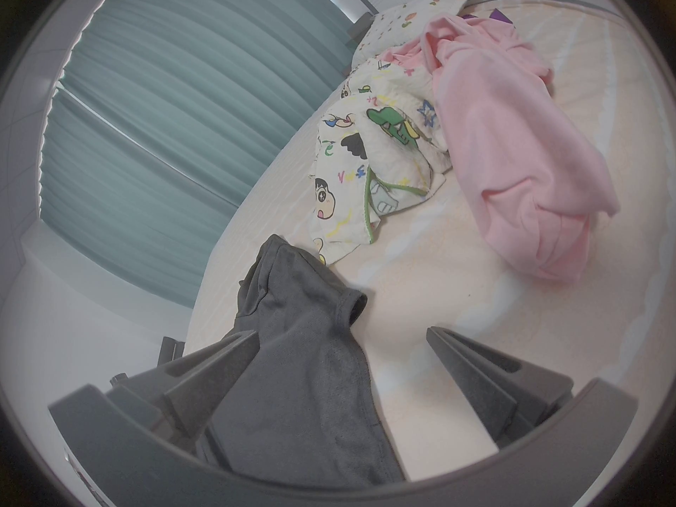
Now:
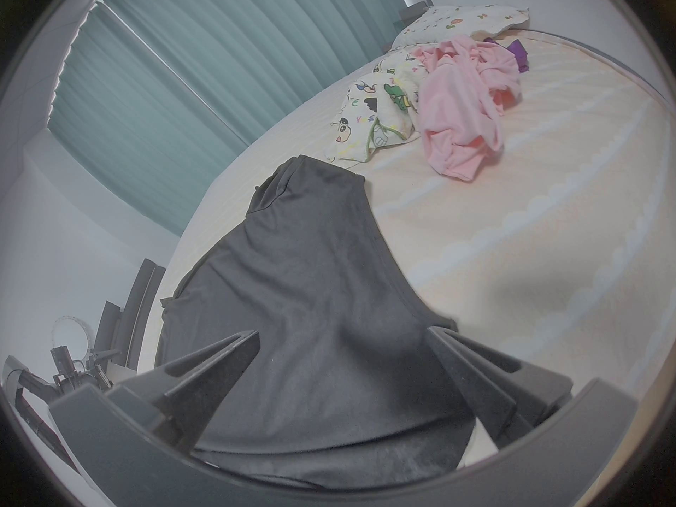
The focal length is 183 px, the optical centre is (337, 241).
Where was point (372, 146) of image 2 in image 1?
[375, 218]
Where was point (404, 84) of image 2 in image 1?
[397, 102]
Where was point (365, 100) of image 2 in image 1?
[343, 142]
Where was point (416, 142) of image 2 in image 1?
[443, 195]
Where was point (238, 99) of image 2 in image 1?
[216, 163]
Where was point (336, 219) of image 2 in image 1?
[350, 374]
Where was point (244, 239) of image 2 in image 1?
hidden
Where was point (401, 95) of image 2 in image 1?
[400, 122]
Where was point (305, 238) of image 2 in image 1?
[311, 393]
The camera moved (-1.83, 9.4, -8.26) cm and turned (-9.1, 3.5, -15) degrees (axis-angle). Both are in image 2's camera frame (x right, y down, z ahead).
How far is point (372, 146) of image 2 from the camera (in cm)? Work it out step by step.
In image 1: (375, 218)
Lens distortion: too large to triangulate
Depth ≈ 22.9 cm
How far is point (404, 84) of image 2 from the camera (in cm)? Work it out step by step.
In image 1: (397, 102)
Lens distortion: too large to triangulate
Depth ≈ 18.7 cm
